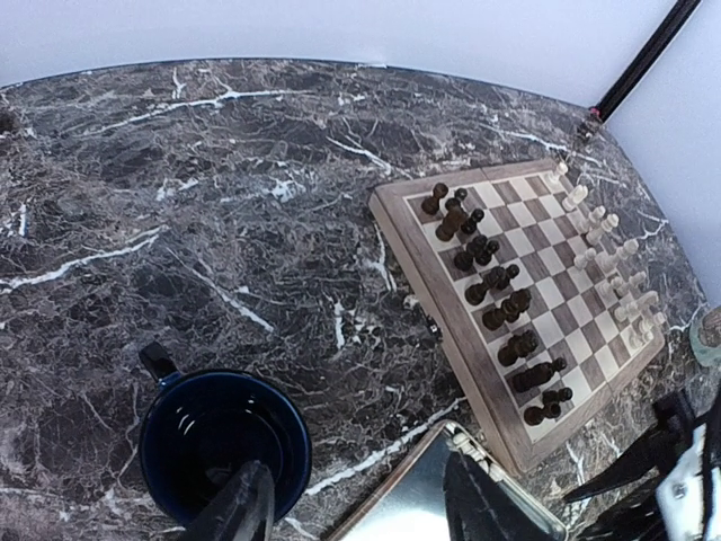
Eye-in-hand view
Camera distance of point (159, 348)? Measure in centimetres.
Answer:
Estimated at 19.4cm.
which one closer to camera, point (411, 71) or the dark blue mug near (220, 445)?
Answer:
The nearer one is the dark blue mug near (220, 445).
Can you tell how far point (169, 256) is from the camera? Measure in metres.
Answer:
Point (169, 256) sits about 0.302m away.
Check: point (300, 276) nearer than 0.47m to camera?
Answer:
Yes.
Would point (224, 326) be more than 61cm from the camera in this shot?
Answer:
No.
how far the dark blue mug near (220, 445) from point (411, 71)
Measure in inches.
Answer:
I get 21.9in.
